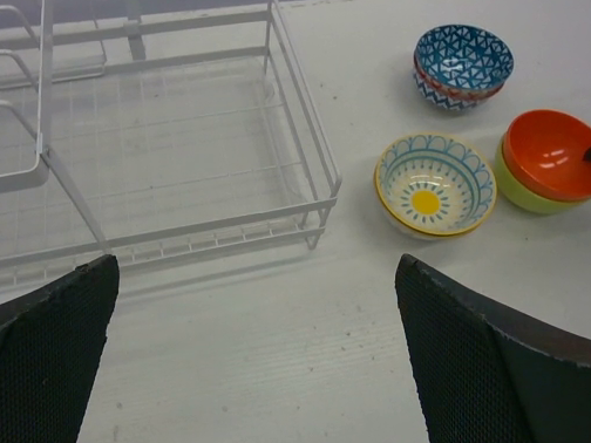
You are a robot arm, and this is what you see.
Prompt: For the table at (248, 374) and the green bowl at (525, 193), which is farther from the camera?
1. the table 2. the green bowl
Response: 2

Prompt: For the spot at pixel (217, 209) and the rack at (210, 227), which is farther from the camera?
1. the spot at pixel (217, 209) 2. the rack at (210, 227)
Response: 1

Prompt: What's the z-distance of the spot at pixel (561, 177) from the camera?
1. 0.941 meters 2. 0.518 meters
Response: 2

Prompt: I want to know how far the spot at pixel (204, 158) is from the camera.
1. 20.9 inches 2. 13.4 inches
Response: 1

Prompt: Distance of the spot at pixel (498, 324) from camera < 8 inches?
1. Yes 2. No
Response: 1

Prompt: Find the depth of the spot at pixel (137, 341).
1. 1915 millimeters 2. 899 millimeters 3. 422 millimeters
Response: 3

